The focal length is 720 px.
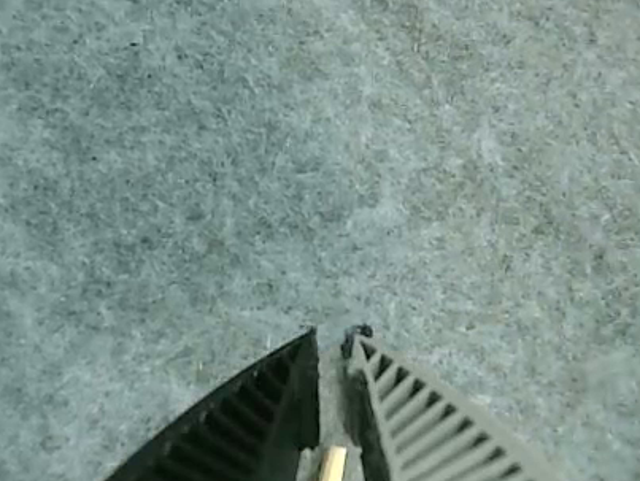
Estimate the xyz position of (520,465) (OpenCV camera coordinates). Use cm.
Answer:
(2.6, 2.9, 9.2)

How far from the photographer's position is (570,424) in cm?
16.9

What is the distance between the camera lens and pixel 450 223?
0.170 metres

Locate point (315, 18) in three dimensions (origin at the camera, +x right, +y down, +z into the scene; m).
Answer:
(-0.001, -0.053, 0.171)

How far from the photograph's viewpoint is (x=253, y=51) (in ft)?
0.546

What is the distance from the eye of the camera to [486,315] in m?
0.168

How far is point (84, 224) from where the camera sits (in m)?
0.152

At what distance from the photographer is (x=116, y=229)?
15.3cm

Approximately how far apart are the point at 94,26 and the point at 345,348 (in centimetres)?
8.9

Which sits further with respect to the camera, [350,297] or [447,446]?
[350,297]

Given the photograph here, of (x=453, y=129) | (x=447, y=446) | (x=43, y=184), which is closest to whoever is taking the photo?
(x=447, y=446)

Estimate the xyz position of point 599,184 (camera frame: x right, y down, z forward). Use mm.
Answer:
(72, -14, 182)

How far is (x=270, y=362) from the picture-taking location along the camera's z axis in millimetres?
124

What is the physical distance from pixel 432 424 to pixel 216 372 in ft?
0.204

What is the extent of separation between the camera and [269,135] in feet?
0.537

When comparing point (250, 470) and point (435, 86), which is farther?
point (435, 86)

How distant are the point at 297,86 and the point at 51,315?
73 millimetres

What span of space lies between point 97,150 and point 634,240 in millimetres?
132

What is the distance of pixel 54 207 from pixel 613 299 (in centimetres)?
13.3

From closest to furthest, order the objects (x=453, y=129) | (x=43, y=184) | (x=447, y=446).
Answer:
(x=447, y=446) < (x=43, y=184) < (x=453, y=129)

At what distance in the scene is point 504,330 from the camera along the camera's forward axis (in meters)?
0.169

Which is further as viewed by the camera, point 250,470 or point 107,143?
point 107,143

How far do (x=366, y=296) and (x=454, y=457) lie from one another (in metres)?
0.070
